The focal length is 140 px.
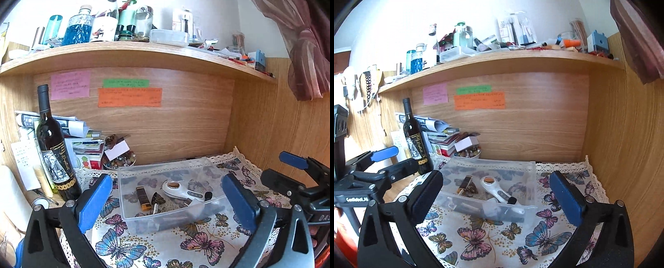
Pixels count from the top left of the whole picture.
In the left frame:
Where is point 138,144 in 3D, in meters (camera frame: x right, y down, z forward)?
(-0.095, 0.037, 0.470)

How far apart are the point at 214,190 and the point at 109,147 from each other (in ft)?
1.075

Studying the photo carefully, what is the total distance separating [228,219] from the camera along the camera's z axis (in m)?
0.250

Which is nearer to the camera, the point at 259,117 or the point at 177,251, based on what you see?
the point at 177,251

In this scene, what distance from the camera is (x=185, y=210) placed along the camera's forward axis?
0.212 metres

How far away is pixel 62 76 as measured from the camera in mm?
306

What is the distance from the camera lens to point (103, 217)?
235 millimetres

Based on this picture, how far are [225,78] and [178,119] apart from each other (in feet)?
0.850

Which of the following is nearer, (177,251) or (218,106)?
(177,251)

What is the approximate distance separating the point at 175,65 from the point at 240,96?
1.041ft

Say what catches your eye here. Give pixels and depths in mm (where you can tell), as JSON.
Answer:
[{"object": "clear plastic bin", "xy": [174, 218]}, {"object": "pink note", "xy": [70, 85], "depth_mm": 328}, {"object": "green note", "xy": [126, 83], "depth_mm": 386}, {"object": "dark wine bottle", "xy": [54, 148], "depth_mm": 209}, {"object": "dark lighter", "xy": [143, 198], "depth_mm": 302}, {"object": "orange note", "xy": [130, 97], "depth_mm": 407}]

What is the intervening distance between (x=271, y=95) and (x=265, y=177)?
37.6cm

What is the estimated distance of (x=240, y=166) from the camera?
46.1cm

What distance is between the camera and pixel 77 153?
29.3 centimetres

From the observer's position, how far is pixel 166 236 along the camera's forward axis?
0.706ft

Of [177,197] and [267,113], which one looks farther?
[267,113]

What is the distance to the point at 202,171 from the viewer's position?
0.441 metres

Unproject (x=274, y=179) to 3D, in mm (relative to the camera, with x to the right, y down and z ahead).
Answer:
(107, 44, 94)
